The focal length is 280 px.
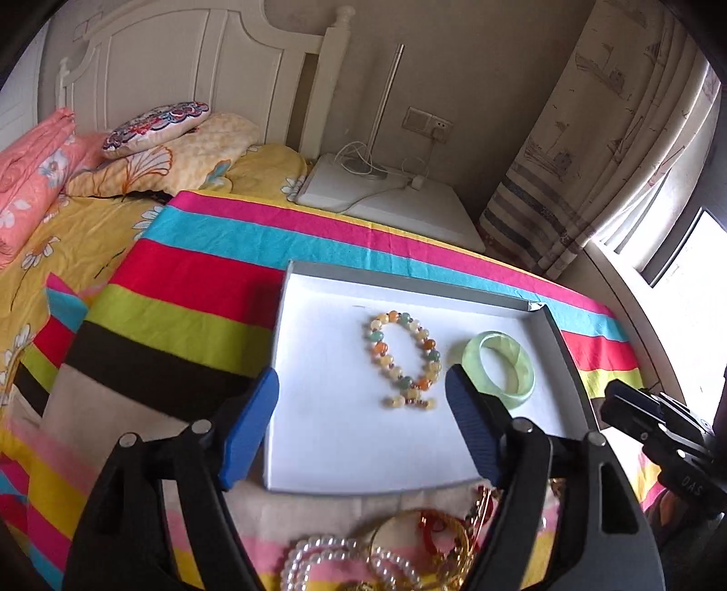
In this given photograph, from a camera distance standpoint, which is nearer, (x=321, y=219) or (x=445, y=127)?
(x=321, y=219)

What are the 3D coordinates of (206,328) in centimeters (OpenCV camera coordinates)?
(-12.0, 2.3, 19.1)

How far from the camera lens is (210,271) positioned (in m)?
0.229

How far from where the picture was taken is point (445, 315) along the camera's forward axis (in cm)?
26.7

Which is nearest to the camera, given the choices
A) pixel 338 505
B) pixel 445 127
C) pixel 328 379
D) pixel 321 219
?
pixel 338 505

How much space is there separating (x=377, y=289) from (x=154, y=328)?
0.194 metres

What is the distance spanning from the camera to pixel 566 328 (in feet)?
1.077

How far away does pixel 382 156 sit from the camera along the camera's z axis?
93.0cm

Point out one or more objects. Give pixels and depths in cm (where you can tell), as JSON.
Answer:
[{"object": "thin gold bangle", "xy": [409, 541]}, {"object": "shallow white tray", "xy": [327, 454], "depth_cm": 15.4}, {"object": "multicoloured bead bracelet", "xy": [404, 358]}, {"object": "striped blanket", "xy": [191, 291], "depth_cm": 20.9}, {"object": "pearl bracelet", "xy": [336, 564]}, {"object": "pale green jade bangle", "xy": [500, 366]}]

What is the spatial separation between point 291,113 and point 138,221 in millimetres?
625

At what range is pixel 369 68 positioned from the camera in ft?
2.307

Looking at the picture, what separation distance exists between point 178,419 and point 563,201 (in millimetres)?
934

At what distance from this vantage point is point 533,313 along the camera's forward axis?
0.965 feet

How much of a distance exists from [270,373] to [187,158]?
70.6 centimetres

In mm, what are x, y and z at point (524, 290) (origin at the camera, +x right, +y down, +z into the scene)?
(233, -12, 355)

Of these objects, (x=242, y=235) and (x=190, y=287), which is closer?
(x=190, y=287)

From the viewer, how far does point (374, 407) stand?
0.608 ft

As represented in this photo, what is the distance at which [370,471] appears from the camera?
153mm
